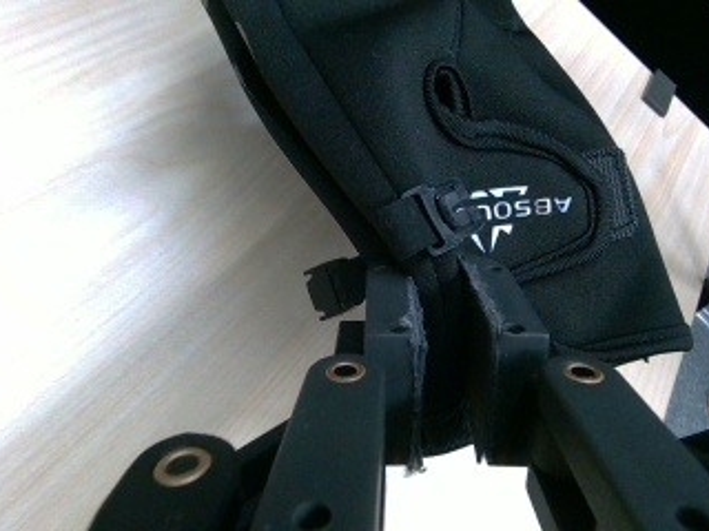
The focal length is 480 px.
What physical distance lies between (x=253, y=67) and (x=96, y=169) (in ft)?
0.355

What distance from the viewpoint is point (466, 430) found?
9.2 cm

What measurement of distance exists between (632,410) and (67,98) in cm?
20.5

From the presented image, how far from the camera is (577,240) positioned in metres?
0.108

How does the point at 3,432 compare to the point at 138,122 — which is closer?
the point at 3,432

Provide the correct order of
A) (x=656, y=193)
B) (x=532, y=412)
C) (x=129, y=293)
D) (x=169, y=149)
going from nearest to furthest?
(x=532, y=412), (x=129, y=293), (x=169, y=149), (x=656, y=193)

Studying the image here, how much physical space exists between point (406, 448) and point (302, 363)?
0.339ft

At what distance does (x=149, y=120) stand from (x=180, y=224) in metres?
0.045

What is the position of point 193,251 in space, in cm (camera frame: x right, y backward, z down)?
(-5.7, -17.9, -0.5)

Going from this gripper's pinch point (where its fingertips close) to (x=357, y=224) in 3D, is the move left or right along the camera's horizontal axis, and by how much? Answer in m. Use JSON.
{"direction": "left", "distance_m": 0.018}

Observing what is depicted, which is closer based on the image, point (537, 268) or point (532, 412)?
point (532, 412)

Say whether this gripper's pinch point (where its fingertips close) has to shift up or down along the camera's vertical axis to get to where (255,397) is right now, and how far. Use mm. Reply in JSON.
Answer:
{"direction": "down", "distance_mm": 37}

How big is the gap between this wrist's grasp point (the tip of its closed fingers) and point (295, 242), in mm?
93

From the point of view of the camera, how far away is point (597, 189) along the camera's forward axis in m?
0.114

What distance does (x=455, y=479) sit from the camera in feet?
0.587

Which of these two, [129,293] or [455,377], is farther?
[129,293]

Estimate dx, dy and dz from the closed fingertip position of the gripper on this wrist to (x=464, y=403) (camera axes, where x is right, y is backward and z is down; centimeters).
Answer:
(0.2, 2.2, 1.9)

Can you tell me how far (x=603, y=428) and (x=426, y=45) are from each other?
0.302 feet

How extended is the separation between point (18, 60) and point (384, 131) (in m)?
0.162

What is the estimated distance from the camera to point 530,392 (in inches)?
2.83

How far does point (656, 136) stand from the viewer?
31.4cm

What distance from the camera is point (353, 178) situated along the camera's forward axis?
0.094m

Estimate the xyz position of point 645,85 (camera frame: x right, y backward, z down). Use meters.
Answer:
(0.213, -0.333, -0.132)

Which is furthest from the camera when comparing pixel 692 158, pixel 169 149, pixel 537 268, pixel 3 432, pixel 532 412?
pixel 692 158

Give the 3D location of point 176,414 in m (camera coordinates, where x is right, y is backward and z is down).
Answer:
(-0.056, -0.157, 0.048)

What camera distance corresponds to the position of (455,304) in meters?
0.093

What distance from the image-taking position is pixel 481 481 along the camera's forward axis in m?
0.182
